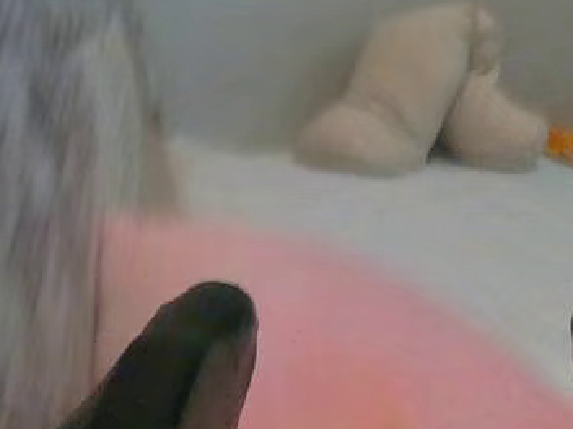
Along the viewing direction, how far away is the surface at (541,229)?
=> 33.9 in
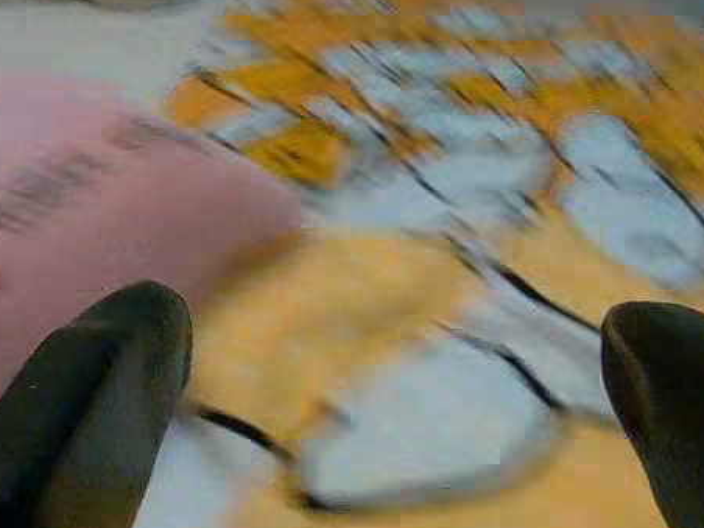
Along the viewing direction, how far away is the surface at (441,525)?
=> 8.5 in
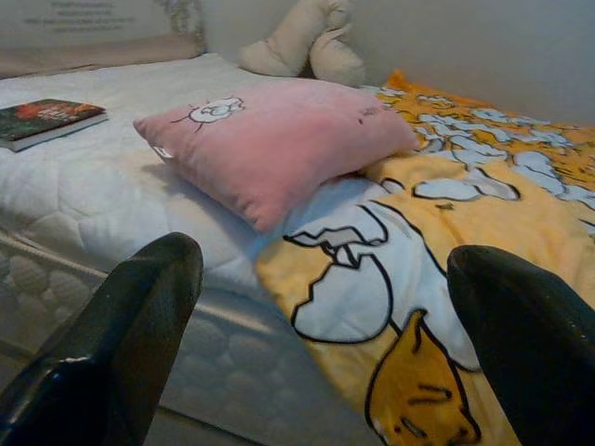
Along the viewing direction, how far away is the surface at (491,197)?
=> 19.9 in
